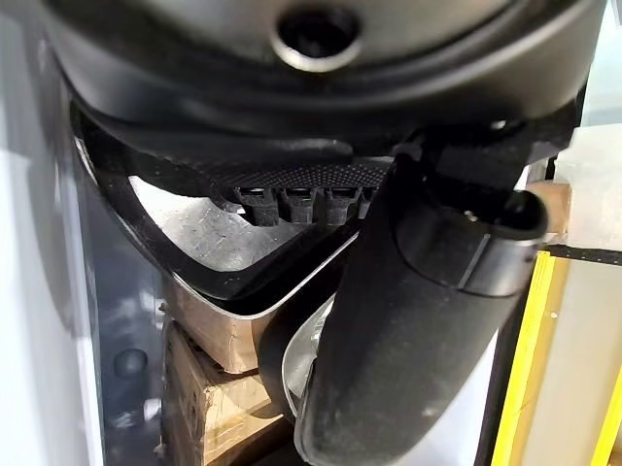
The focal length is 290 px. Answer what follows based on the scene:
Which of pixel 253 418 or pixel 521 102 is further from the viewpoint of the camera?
pixel 253 418

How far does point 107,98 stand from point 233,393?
249 millimetres

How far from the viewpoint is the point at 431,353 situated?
61 millimetres

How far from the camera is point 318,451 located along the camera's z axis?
81mm

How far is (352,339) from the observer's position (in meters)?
0.065

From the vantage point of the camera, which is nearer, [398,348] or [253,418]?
[398,348]

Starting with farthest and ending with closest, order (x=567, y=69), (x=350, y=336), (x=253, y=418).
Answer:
(x=253, y=418), (x=350, y=336), (x=567, y=69)

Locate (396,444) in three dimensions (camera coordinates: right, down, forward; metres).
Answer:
(0.017, 0.050, 0.073)

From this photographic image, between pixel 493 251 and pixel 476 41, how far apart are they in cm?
3.2

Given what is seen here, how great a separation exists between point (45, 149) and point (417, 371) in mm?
151

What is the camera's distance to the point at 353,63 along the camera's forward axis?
0.044 m

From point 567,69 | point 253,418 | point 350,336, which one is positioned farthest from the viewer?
point 253,418

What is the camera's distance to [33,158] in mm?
104

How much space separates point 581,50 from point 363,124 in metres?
0.033

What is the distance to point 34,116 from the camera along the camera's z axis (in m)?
0.102

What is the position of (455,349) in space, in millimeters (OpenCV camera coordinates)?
(26, 21, 60)

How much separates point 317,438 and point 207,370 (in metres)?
0.207

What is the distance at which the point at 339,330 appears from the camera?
68 mm

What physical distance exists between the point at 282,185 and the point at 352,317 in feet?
0.149

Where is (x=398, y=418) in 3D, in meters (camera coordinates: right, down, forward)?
(0.017, 0.041, 0.070)

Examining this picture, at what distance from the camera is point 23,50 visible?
9.2 centimetres

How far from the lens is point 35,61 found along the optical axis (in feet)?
0.327

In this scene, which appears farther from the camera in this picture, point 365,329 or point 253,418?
point 253,418
